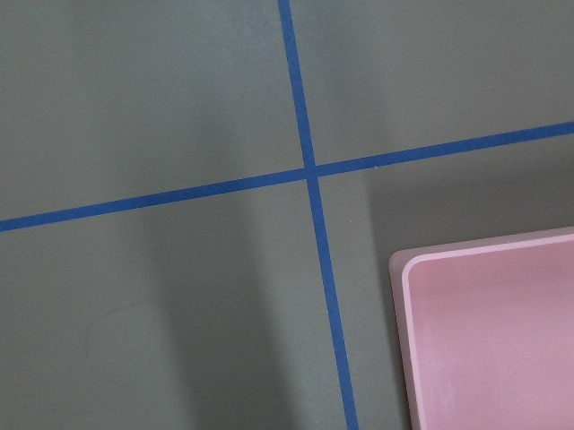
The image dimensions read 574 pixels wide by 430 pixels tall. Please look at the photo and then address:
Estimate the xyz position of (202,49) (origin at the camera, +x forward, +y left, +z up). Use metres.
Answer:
(0.370, 0.077, 0.147)

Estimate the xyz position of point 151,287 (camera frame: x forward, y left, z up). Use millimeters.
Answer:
(377, 125, -67)

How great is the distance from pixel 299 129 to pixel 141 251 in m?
0.180

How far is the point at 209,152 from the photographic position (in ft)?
1.220

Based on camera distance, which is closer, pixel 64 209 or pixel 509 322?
pixel 509 322

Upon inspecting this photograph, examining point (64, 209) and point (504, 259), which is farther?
point (64, 209)

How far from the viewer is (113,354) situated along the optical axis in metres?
0.380

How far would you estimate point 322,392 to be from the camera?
370 millimetres

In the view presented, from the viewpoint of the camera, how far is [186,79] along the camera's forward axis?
372 millimetres

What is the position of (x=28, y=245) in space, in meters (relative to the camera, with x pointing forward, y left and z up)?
(0.383, 0.240, -0.030)

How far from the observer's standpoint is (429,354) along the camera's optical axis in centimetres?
36.1

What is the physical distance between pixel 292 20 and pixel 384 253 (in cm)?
22.1

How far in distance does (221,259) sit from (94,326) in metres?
0.133

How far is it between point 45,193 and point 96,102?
0.097 meters

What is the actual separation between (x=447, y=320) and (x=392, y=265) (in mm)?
80

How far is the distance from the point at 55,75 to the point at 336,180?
0.900 ft

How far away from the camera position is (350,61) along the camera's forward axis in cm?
36.3

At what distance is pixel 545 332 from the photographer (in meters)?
0.355

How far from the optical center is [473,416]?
0.360 m

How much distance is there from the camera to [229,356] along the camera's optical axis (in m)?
0.374
